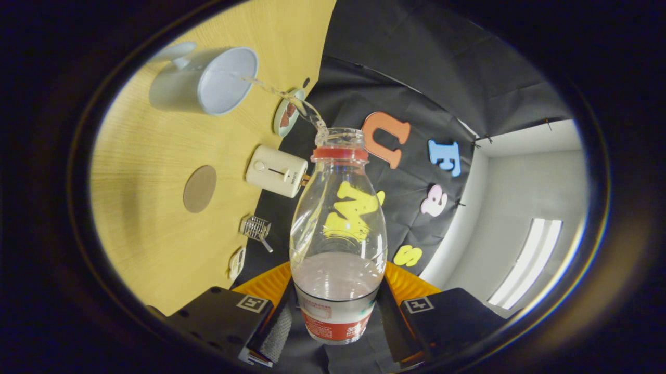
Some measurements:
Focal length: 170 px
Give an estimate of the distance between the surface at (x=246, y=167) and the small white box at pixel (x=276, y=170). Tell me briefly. They're about 8.6 centimeters apart.
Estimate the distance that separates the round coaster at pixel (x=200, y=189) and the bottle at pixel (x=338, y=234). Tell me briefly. ~27.7 centimeters
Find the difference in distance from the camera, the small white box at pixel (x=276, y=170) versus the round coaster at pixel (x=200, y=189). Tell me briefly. 19.8 centimeters more distance.
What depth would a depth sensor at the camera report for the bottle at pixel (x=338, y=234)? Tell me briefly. Somewhere near 8.2 centimeters.
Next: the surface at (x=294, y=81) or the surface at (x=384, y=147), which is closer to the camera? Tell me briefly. It's the surface at (x=294, y=81).
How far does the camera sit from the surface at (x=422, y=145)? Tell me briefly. Roughly 96.6 centimeters from the viewpoint.
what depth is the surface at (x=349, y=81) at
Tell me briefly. It's roughly 74.7 centimeters from the lens.
